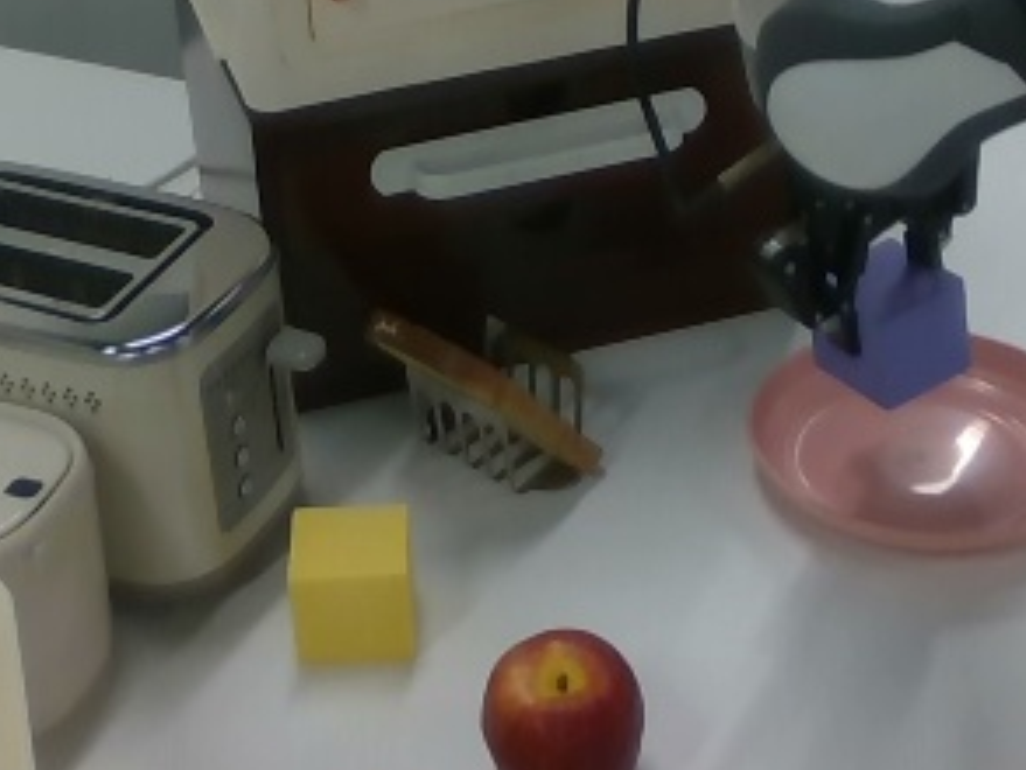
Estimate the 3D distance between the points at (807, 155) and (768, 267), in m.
0.204
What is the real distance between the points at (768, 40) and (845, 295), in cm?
26.7
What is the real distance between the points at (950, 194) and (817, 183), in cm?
11.4
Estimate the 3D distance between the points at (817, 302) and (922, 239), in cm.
7.6
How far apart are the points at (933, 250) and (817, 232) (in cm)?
9.6
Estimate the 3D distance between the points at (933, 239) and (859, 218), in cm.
7.4
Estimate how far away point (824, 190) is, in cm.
106.8
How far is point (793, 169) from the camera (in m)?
1.074
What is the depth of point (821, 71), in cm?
86.5
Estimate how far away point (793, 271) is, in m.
1.093
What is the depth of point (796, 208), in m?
1.098
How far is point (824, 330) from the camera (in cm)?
115.1
